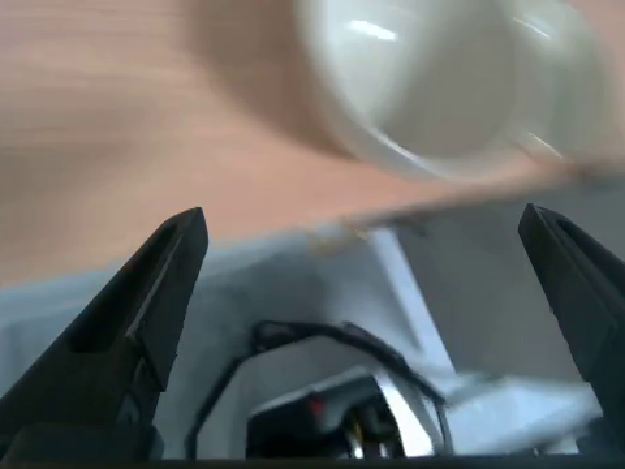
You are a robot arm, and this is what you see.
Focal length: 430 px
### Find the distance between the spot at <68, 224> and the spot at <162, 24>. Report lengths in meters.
They're about 0.113 m apart.

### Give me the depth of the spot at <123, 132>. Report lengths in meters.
The depth is 0.199 m.

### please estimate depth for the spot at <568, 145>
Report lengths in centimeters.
31.6 cm.

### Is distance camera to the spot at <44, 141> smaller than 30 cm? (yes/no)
Yes.

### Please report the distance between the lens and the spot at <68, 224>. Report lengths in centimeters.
Roughly 18.2 cm from the viewpoint.

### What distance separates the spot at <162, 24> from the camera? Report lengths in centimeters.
21.9 cm or so.

